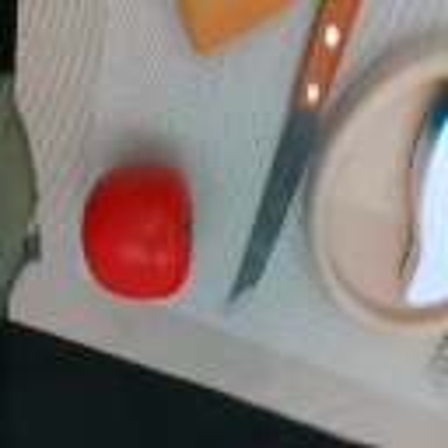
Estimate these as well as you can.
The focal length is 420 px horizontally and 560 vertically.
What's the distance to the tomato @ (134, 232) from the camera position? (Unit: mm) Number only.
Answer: 218
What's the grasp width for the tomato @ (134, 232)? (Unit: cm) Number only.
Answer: 5.6
